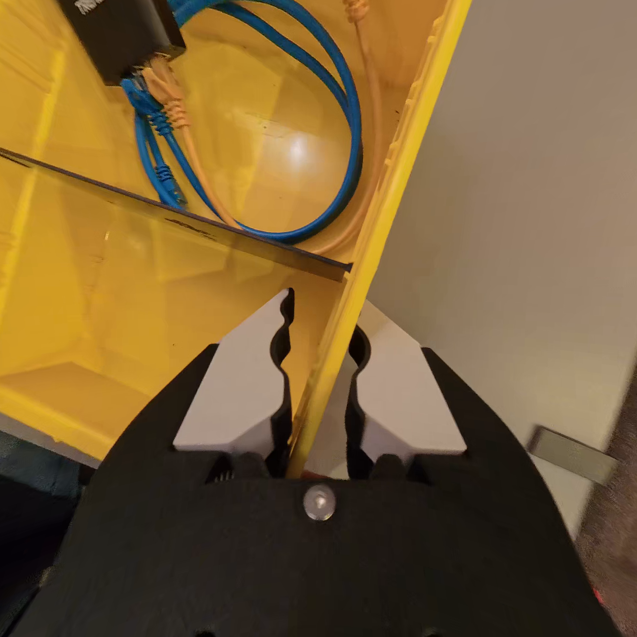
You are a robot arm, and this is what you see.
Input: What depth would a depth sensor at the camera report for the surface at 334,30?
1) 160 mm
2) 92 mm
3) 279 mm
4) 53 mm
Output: 1
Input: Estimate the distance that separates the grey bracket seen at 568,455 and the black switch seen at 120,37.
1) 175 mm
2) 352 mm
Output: 2
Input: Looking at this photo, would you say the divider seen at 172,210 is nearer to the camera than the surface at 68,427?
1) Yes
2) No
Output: 1
